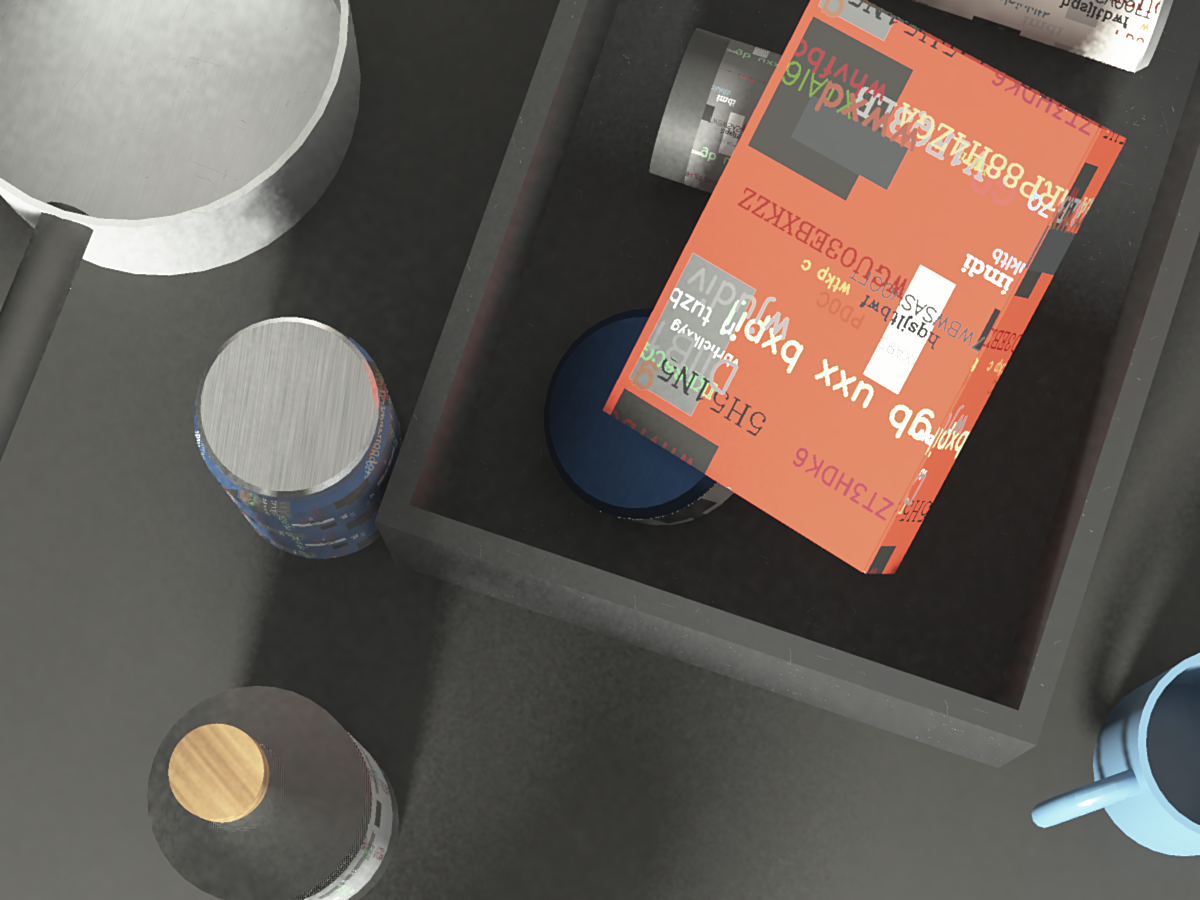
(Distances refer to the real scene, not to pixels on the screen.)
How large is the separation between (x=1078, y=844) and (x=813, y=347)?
244mm

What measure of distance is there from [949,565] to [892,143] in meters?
0.201

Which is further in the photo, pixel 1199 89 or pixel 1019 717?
pixel 1199 89

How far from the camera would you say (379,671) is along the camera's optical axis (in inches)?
52.13

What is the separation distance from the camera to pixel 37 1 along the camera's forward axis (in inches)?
53.87

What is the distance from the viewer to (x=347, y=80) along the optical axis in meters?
1.300

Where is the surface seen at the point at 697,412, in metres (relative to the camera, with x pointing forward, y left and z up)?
(1.247, -0.038, 0.014)

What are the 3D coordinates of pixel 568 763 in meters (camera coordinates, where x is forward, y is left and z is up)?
(1.318, 0.013, -0.128)

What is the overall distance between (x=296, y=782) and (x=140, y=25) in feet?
1.359

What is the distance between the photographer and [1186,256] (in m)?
1.229

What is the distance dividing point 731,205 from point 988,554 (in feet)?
0.638

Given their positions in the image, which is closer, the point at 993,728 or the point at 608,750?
the point at 993,728

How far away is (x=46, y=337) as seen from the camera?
125.0 centimetres

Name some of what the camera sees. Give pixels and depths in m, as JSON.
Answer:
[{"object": "bottle", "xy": [270, 800], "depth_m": 1.053}, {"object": "book", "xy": [861, 278], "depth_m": 1.217}]

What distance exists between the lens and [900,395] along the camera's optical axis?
120.8cm

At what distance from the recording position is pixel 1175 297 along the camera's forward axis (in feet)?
4.024

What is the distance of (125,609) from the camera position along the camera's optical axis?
1329 mm

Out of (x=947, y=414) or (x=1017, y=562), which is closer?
(x=947, y=414)
